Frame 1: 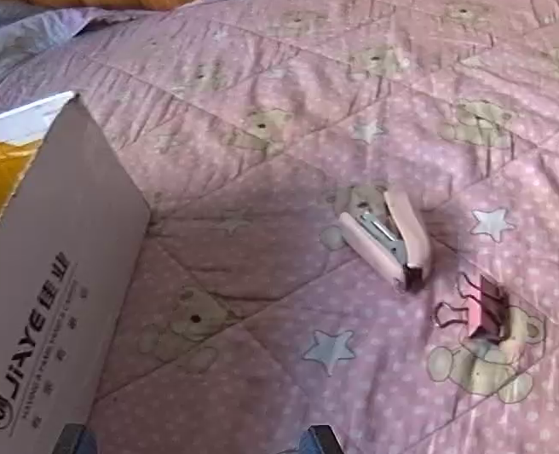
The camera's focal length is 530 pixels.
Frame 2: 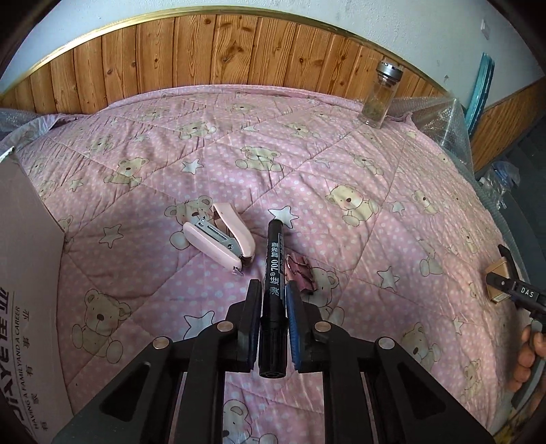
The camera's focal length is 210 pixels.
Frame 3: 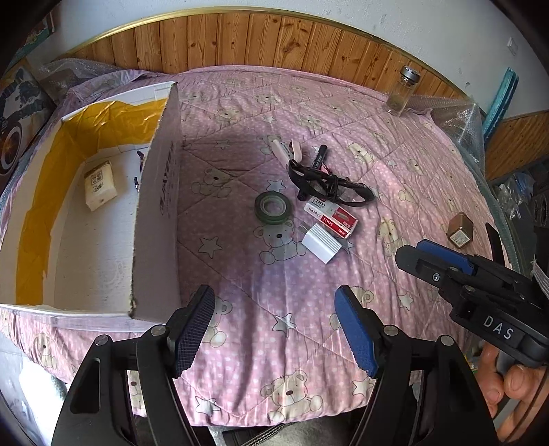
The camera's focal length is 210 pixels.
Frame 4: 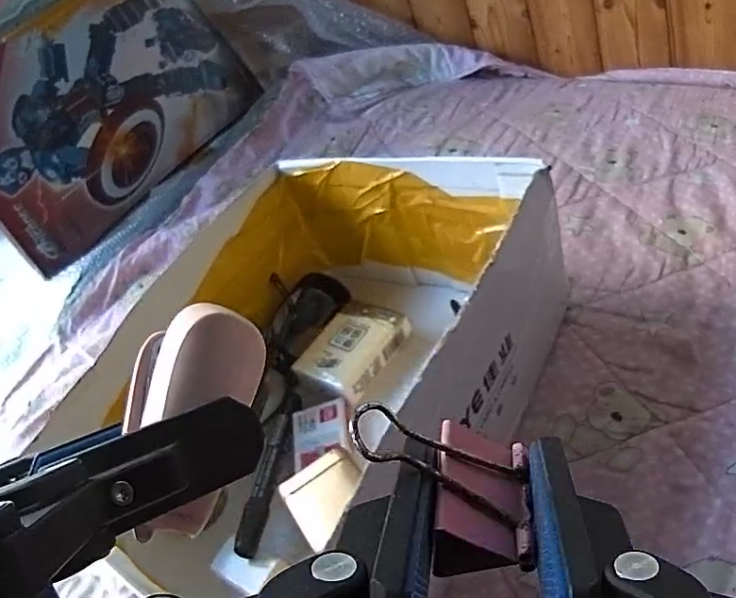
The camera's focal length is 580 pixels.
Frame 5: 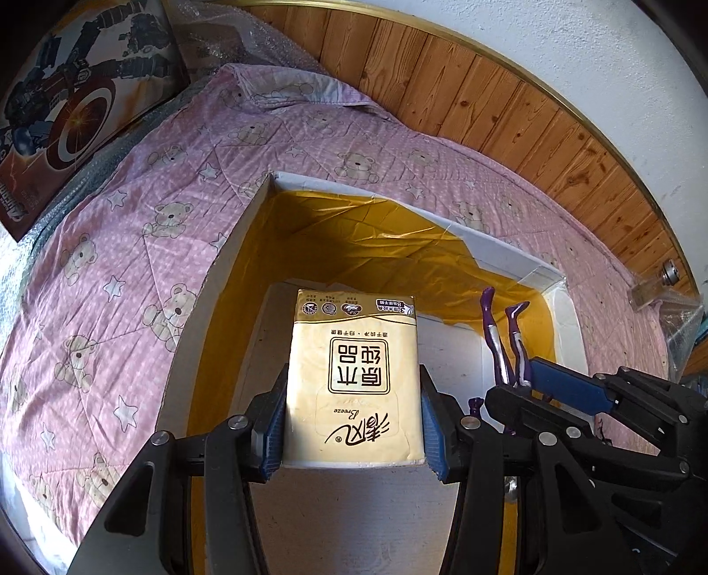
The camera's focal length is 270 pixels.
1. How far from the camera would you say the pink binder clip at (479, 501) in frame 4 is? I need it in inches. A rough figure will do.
4
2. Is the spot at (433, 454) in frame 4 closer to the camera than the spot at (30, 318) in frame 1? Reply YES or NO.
YES.
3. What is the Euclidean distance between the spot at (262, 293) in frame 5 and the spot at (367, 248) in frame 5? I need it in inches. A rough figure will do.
3
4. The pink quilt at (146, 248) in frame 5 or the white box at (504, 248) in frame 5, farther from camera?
pink quilt
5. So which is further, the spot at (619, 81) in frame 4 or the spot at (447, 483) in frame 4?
spot at (619, 81) in frame 4
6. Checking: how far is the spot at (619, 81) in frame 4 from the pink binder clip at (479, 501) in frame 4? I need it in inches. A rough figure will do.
26
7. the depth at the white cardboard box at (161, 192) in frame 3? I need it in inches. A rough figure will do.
7
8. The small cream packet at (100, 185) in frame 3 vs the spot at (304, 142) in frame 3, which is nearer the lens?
small cream packet at (100, 185) in frame 3
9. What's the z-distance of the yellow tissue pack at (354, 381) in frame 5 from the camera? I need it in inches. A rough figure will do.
4
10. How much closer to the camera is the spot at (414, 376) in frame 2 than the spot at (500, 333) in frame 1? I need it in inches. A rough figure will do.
8
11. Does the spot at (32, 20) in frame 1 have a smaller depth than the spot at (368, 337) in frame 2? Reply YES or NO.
NO.
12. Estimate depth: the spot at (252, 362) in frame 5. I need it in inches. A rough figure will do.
8
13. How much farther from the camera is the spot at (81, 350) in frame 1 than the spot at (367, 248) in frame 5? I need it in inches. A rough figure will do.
4
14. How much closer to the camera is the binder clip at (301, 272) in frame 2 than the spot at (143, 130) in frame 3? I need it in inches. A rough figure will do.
4
